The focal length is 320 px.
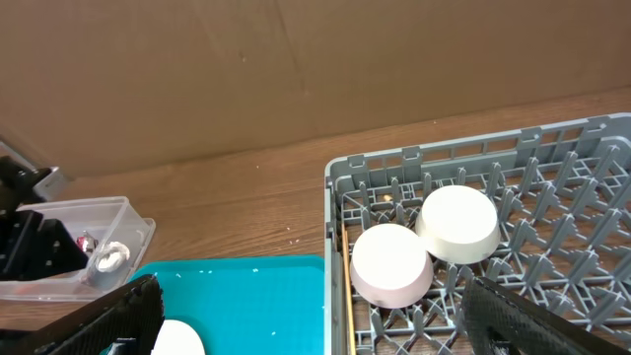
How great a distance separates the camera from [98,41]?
632mm

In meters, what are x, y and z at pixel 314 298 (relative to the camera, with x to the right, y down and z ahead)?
(0.002, 0.196, 0.515)

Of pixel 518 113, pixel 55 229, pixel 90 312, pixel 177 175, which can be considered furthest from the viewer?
pixel 177 175

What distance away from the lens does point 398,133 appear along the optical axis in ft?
2.370

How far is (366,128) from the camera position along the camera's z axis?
0.754 metres

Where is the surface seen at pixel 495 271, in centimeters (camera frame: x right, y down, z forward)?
(23.0, 12.0, 40.1)

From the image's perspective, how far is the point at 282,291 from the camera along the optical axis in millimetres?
537

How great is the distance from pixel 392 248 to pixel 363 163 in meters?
0.183

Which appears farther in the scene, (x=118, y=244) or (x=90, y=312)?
(x=118, y=244)

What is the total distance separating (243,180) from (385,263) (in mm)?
430

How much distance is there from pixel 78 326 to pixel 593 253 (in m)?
0.486

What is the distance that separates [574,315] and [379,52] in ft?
1.676

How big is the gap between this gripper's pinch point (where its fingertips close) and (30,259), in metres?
0.375

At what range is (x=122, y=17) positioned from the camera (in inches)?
23.35

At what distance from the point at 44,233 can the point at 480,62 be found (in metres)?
0.735

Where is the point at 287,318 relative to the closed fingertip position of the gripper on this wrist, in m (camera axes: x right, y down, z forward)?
(-0.040, 0.189, 0.409)

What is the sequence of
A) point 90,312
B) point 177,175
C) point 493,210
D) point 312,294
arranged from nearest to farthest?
point 90,312
point 493,210
point 312,294
point 177,175

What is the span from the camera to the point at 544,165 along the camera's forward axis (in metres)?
0.547

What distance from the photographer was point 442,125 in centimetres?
70.3

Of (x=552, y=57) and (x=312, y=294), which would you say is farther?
(x=552, y=57)

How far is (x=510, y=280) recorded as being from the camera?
45.0cm

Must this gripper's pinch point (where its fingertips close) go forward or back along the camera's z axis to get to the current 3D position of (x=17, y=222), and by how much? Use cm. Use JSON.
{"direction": "forward", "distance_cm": 23.2}

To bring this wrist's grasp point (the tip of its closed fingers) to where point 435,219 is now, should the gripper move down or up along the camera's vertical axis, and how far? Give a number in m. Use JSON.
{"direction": "down", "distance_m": 0.026}

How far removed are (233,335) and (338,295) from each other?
0.195m

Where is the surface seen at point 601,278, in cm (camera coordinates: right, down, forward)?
(38.1, 13.5, 41.8)

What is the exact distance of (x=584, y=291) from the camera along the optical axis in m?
0.414

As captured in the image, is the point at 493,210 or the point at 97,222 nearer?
the point at 493,210
